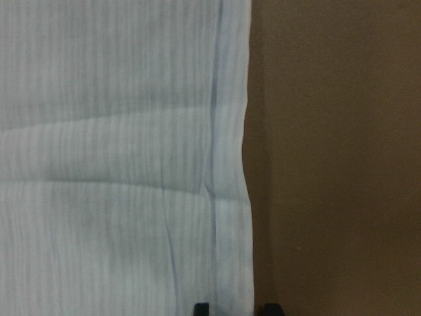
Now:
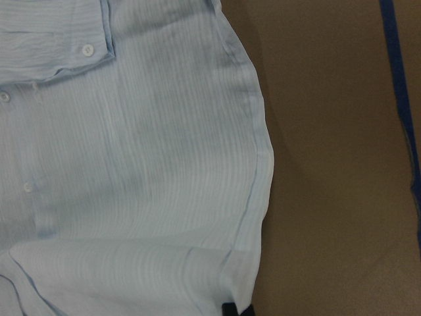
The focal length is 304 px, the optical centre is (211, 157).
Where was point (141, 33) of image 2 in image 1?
out of view
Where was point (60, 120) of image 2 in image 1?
out of view
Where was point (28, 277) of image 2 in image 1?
out of view
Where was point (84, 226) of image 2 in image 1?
out of view
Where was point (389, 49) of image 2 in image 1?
out of view
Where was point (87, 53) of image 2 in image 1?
out of view
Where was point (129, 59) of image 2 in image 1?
out of view
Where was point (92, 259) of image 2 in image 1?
out of view
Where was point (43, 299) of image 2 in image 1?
out of view
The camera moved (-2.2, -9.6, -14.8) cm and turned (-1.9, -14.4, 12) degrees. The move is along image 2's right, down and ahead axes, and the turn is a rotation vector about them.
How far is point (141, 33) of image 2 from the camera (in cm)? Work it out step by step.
Same point in image 1: out of view, so can't triangulate
Depth by eye ≈ 30.2 cm
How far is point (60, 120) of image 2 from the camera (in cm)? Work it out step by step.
Same point in image 1: out of view, so can't triangulate
Depth by eye ≈ 33.9 cm
